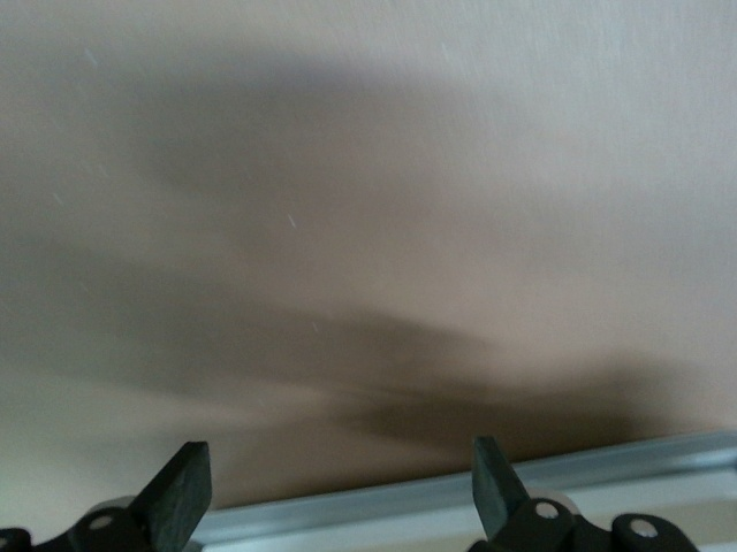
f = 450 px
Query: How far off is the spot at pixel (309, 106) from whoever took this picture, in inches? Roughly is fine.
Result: 5 in
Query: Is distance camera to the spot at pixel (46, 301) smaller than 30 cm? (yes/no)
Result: yes
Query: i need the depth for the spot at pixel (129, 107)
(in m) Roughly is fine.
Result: 0.14 m
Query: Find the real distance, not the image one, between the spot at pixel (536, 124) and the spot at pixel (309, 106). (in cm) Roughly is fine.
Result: 7 cm
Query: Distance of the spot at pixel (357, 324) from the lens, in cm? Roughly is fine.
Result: 18 cm
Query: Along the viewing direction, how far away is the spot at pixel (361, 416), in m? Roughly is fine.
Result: 0.20 m
